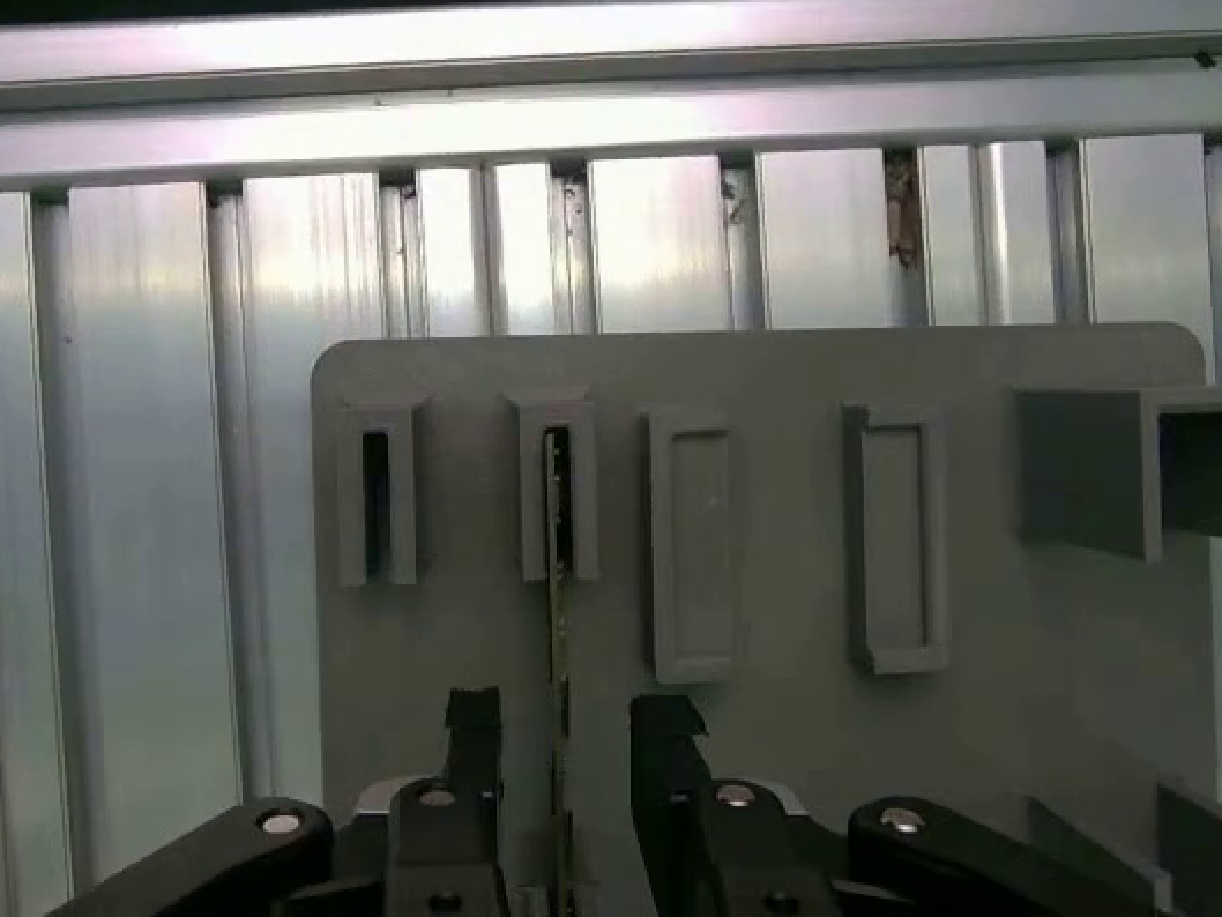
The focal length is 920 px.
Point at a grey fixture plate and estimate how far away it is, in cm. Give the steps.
Location: (975, 668)
Endpoints: (321, 633), (1208, 608)
Size in the image = √((1208 - 321)² + (633 - 608)²) = 887 px
Real size ≈ 20.6 cm
Depth = focal length · real size / size in the image = 920 · 20.6 / 887 = 21.4 cm
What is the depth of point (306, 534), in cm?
20.9
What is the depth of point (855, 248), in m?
0.215
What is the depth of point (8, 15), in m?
1.027
